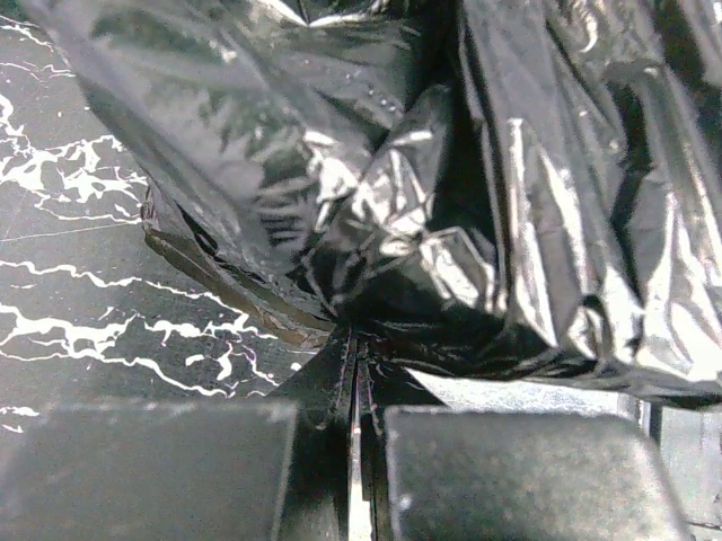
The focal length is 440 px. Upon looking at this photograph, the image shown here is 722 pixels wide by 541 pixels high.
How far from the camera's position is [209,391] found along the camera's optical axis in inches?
11.41

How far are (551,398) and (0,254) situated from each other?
39.9cm

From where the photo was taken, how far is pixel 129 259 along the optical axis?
0.293 m

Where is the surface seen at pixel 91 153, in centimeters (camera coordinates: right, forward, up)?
(-18.6, 30.0, 8.3)

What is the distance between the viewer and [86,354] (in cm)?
27.7

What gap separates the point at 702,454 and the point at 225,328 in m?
0.394

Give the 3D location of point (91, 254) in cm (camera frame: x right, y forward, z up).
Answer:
(-17.9, 28.8, 1.4)

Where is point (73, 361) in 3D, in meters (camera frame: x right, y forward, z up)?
(-0.182, 0.275, -0.055)

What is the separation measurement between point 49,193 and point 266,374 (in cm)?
18.9

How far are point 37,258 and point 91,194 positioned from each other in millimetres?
53

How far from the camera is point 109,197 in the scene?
297 millimetres

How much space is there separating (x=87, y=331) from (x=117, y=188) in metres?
0.098

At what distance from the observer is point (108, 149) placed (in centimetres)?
30.3

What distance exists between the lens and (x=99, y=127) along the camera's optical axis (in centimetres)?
30.2

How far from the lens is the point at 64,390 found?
0.890 ft

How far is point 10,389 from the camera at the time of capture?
0.265 meters

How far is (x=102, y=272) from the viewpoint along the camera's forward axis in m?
0.288

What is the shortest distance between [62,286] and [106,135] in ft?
0.354
